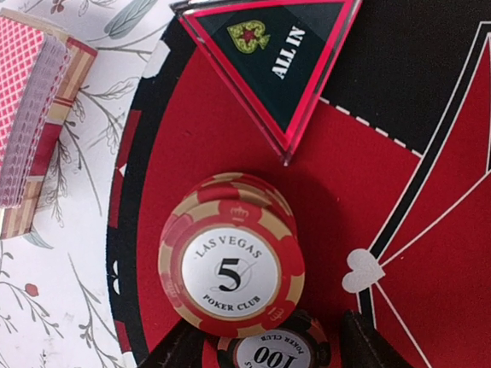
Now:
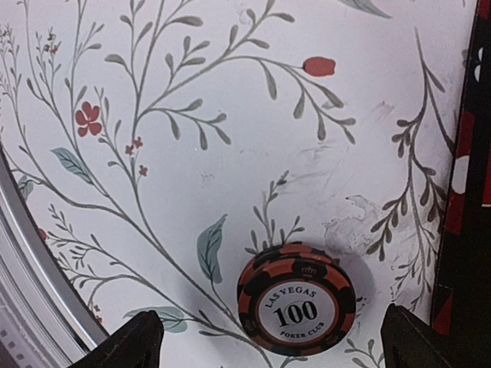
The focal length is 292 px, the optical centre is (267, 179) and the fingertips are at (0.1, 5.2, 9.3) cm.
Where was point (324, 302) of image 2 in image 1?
out of view
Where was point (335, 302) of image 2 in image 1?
out of view
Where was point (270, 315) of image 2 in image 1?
out of view
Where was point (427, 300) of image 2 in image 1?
out of view
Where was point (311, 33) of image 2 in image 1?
[22, 267]
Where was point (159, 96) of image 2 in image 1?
out of view
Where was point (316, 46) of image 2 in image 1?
[26, 275]
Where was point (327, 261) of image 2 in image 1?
out of view
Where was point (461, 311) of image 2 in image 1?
out of view
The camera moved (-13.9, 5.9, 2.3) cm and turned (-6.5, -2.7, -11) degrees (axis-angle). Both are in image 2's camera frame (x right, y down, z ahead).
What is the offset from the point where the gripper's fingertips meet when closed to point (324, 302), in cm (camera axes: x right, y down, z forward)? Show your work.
Match in image 1: out of view, so can't triangulate
Depth by eye ≈ 8.9 cm
Right of the camera ≈ 1.9 cm
Down from the camera ≈ 4.0 cm
Offset = (right, down, depth) - fingertips = (1.9, 4.0, 8.9) - (0.1, 5.2, 9.3) = (1.8, -1.2, -0.4) cm
Between the fingers? maybe
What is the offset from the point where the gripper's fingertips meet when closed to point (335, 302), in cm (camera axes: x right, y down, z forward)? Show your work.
Match in image 1: out of view, so can't triangulate
Depth by eye ≈ 8.9 cm
Right of the camera ≈ 2.2 cm
Down from the camera ≈ 4.1 cm
Offset = (right, down, depth) - fingertips = (2.2, 4.1, 8.9) - (0.1, 5.2, 9.3) = (2.1, -1.1, -0.4) cm
Between the fingers? maybe
